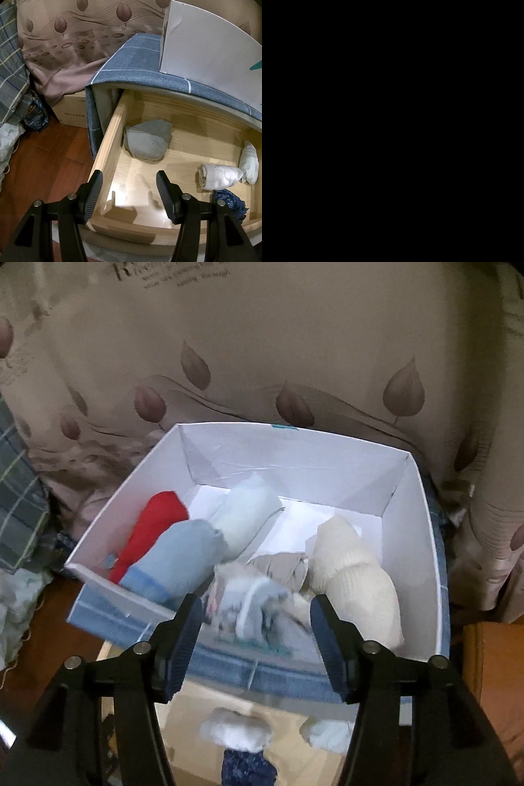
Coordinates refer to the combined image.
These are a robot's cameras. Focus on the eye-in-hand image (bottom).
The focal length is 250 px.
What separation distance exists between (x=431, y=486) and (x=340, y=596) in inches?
12.24

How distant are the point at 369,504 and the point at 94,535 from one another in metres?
0.321

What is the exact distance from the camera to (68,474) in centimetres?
56.5

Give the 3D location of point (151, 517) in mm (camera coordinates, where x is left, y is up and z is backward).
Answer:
(111, 8, -234)

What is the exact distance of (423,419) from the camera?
24.8 centimetres

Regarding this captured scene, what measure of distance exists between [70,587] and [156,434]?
751mm

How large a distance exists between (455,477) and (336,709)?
1.247ft

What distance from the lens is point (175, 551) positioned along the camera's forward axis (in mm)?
188

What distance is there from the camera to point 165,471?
0.290 metres

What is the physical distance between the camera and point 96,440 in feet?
1.510

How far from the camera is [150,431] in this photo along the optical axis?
0.449 meters

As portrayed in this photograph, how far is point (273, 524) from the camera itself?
319 millimetres

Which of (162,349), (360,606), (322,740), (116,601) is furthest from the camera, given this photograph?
(162,349)

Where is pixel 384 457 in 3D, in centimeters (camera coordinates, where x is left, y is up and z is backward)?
(-13.9, 7.6, -25.2)

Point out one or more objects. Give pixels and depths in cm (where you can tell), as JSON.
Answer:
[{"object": "leaf-print curtain", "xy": [257, 343], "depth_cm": 24.3}, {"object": "white box", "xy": [296, 456], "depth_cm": 28.9}, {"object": "pale floral underwear", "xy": [253, 605]}]

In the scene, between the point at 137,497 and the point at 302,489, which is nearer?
the point at 137,497

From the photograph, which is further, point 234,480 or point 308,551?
point 234,480

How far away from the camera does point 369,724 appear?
0.043m
